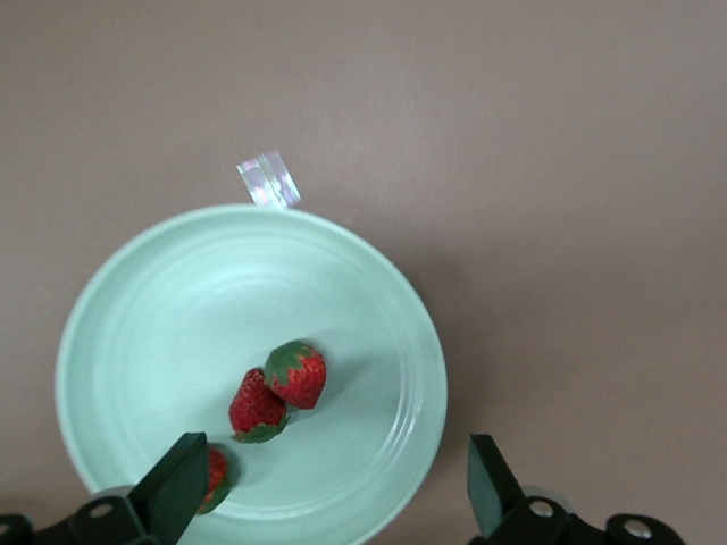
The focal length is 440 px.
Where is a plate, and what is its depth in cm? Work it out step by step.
Position in the image: (187, 309)
Edges: (57, 374), (444, 374)
Apparent size = 444 − 57 = 387 px
True size ≈ 19.7 cm
Distance from the camera = focal length × true size / apparent size = 440 × 19.7 / 387 = 22.4 cm
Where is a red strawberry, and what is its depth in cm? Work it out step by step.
Position in the image: (293, 366)
Edges: (267, 358), (323, 386)
Apparent size = √((323 − 267)² + (386 − 358)²) = 63 px
True size ≈ 3.3 cm
Distance from the camera = focal length × true size / apparent size = 440 × 3.3 / 63 = 23.0 cm
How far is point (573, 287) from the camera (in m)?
0.25
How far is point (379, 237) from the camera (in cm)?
24.4
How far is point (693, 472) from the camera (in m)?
0.26
